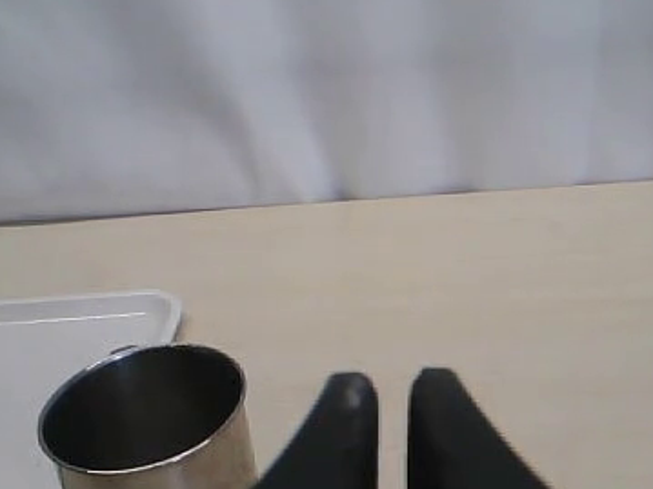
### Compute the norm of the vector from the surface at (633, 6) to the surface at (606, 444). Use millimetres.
348mm

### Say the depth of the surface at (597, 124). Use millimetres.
679mm

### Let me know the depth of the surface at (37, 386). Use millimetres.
528mm

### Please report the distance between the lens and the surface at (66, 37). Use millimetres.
678mm

